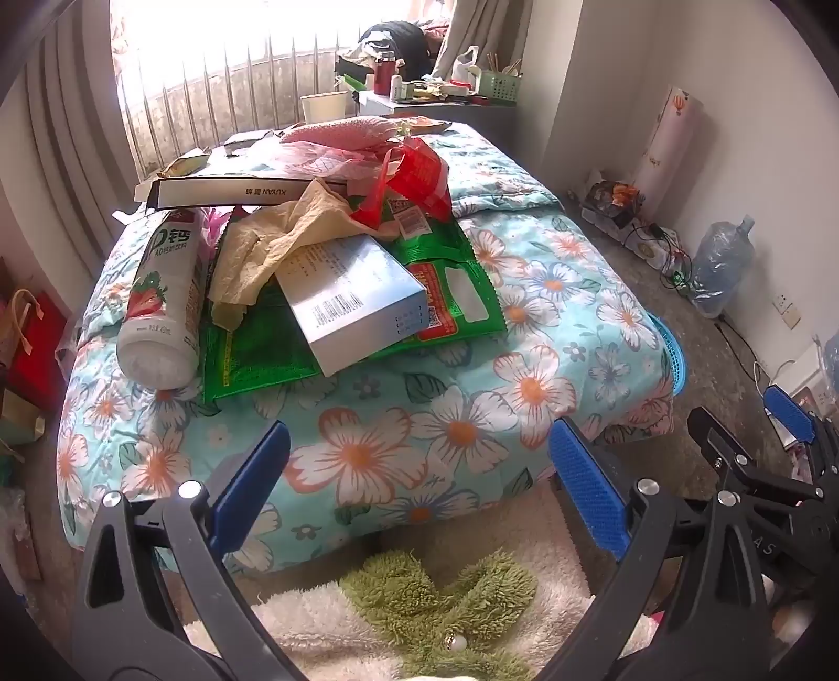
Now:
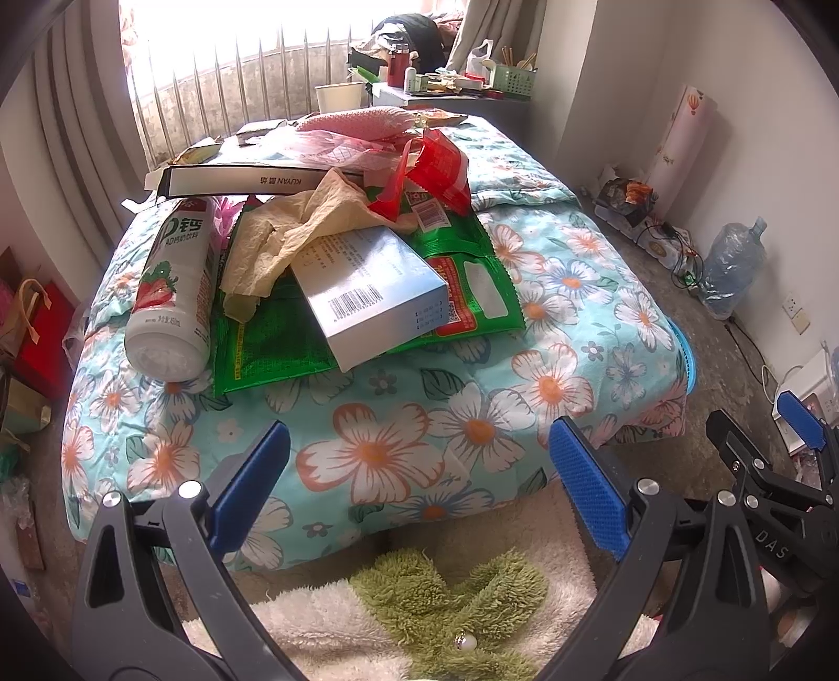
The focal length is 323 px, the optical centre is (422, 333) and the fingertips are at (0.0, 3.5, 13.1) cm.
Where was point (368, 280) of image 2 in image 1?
[349, 287]
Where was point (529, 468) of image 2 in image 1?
[514, 469]
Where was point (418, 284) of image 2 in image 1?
[398, 290]
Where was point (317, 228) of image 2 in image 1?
[300, 238]
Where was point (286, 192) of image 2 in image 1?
[270, 202]
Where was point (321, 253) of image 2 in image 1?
[304, 261]
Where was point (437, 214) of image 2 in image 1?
[418, 221]
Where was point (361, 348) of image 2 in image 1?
[343, 353]
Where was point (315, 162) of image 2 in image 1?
[299, 172]
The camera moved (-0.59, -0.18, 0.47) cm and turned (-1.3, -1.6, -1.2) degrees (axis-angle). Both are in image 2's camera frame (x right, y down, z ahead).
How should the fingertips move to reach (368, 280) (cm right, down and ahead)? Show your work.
Match in image 1: (349, 287)
Lens distortion: small
With the camera's turn undone = (349, 287) rotated by (1.3, 1.6, 1.2) degrees = (359, 278)
Parallax in x = 359 − 368 = -9 px, too small to triangulate
Estimated depth ≈ 17.6 cm
Right of the camera = (x − centre x) × depth / focal length = (368 − 422) × 17.6 / 323 = -2.9 cm
Down from the camera = (y − centre y) × depth / focal length = (280 − 333) × 17.6 / 323 = -2.9 cm
From the fingertips = (right, down, depth) − fingertips = (-2.9, -2.9, 17.6) − (0.0, 3.5, 13.1) = (-2.9, -6.4, 4.5) cm
Would the fingertips close on that exact spot? no
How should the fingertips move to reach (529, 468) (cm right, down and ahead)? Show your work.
Match in image 1: (514, 469)
Lens distortion: too large to triangulate
Estimated depth ≈ 18.9 cm
Right of the camera ≈ 7.0 cm
Down from the camera ≈ 8.9 cm
From the fingertips = (right, down, depth) − fingertips = (7.0, 8.9, 18.9) − (0.0, 3.5, 13.1) = (7.0, 5.4, 5.8) cm
Would the fingertips close on that exact spot? no
